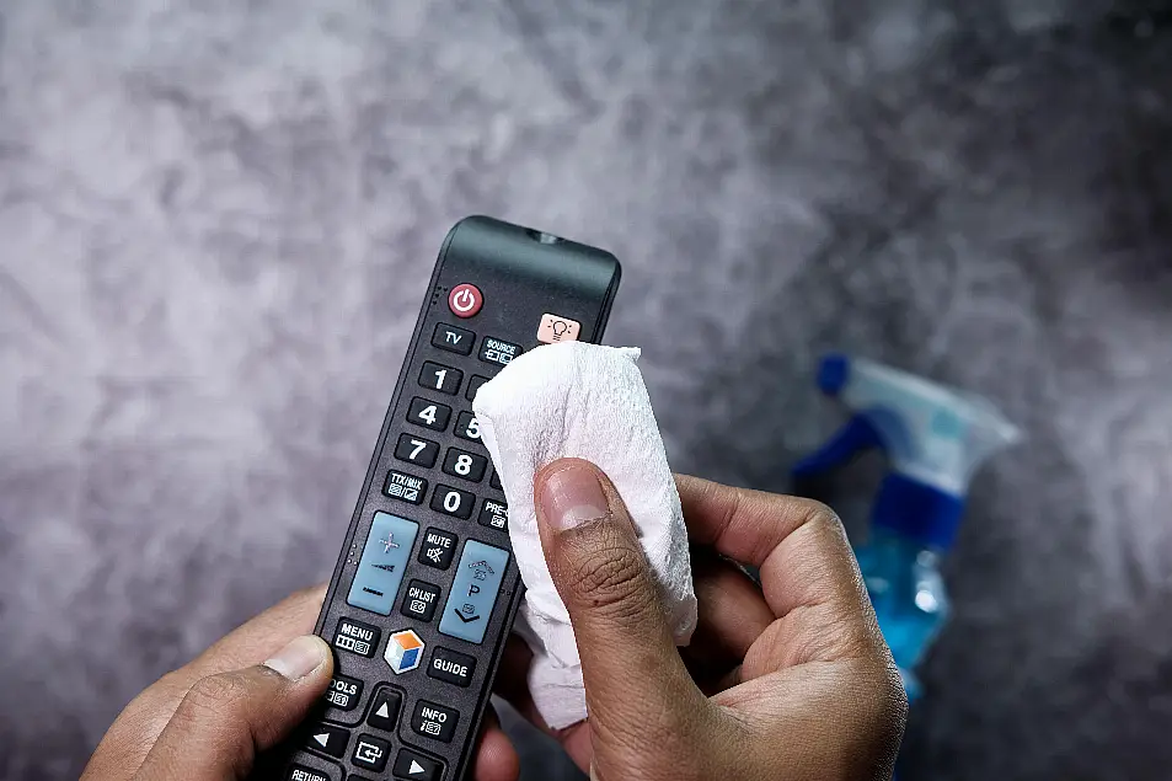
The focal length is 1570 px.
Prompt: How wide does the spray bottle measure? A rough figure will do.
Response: Somewhere near 8 centimeters.

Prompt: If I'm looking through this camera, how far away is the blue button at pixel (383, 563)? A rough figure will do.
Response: The blue button at pixel (383, 563) sits about 45 centimeters away.

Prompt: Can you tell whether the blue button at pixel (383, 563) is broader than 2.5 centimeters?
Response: No

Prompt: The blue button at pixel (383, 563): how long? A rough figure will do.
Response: I'd say 3 centimeters.

